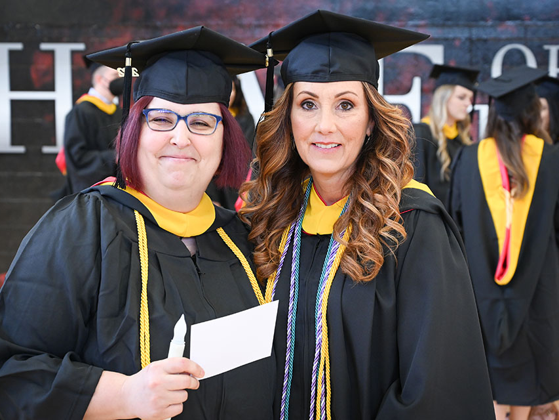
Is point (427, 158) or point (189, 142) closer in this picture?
point (189, 142)

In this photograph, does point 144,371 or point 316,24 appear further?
point 316,24

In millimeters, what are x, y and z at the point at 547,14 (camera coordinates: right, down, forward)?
(2631, -1921, 6012)

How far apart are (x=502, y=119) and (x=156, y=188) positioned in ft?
8.62

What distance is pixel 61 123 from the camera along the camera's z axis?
6.04 m

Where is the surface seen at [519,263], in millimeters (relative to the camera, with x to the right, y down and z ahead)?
(1416, 316, 3613)

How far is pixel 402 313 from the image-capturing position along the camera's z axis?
1.70 meters

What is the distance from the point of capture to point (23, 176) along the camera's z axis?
6.09m

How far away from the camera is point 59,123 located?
19.8ft

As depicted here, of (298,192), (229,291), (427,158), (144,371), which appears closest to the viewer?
(144,371)

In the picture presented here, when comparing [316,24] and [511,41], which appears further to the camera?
[511,41]

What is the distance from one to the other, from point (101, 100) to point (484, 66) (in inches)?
147

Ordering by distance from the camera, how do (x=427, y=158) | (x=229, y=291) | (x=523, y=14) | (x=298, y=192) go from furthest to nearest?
(x=523, y=14)
(x=427, y=158)
(x=298, y=192)
(x=229, y=291)

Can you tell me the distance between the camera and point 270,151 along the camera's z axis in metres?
2.05

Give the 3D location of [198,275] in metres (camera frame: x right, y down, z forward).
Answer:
(-0.23, 0.18, 1.71)

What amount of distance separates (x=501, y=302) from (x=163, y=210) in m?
2.57

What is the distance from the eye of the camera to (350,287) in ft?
5.74

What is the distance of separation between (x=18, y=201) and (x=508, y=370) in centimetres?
482

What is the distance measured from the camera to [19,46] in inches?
233

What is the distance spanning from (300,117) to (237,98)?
8.56 ft

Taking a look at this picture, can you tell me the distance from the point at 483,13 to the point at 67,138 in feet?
13.6

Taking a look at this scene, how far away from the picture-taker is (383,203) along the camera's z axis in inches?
70.3

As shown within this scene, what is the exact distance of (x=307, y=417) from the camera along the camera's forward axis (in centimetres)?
179
